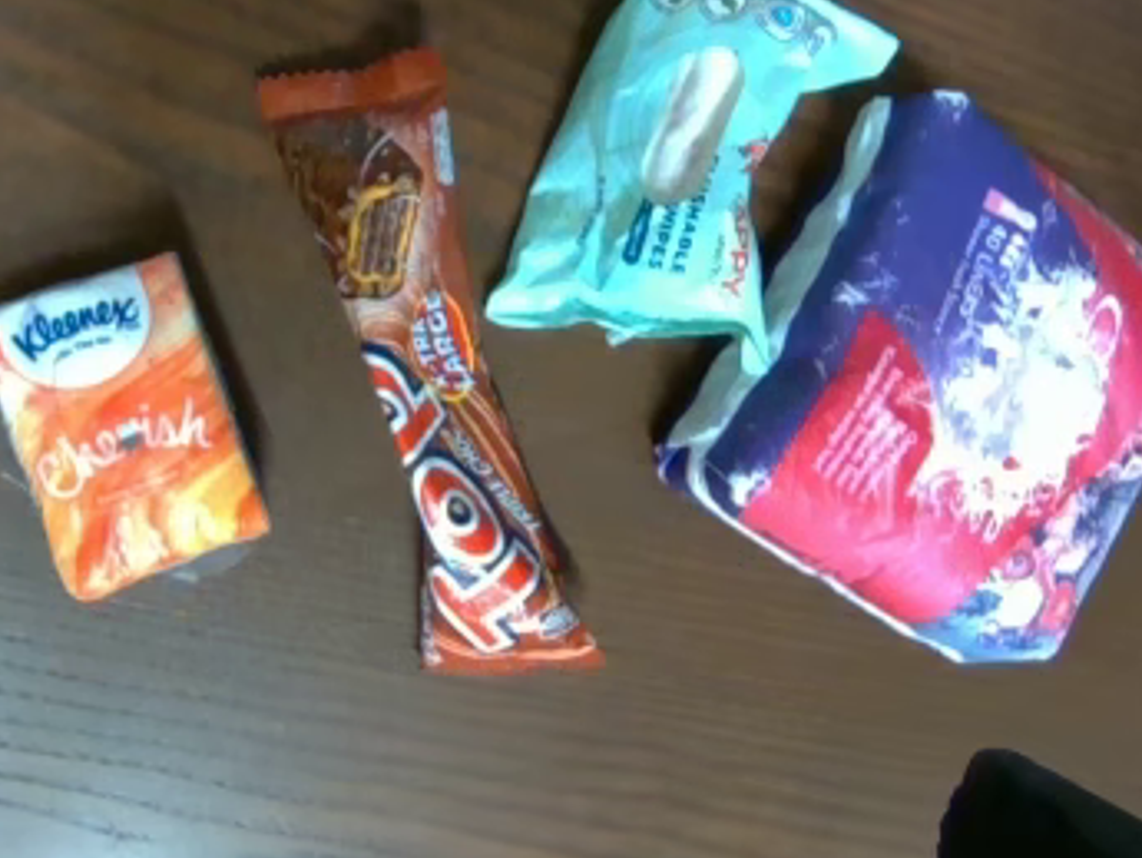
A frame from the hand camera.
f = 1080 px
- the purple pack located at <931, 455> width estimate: 12.4 cm
